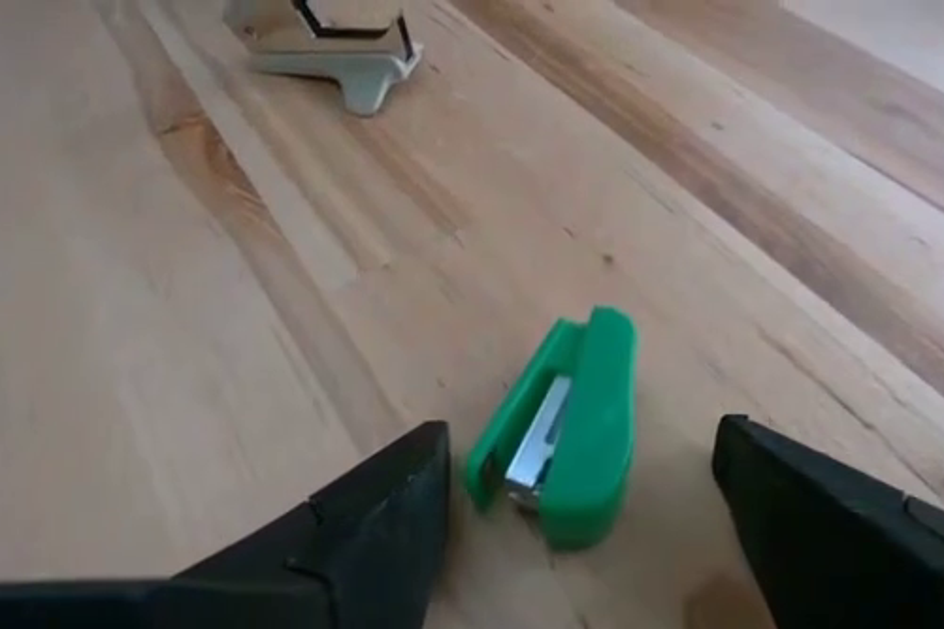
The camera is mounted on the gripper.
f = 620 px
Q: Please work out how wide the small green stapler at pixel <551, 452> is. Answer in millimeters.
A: approx. 21 mm
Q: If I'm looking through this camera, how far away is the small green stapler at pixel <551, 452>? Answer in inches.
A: approx. 3.5 in
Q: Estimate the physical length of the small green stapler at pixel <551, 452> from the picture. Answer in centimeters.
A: approx. 3.4 cm
